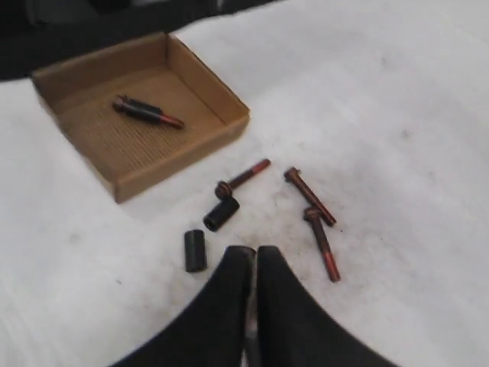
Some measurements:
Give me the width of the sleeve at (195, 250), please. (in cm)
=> 1.8
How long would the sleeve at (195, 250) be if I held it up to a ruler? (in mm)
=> 36
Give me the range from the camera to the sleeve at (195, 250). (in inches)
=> 12.6
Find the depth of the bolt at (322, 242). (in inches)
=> 14.1
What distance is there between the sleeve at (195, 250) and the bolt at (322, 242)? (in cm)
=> 12.3
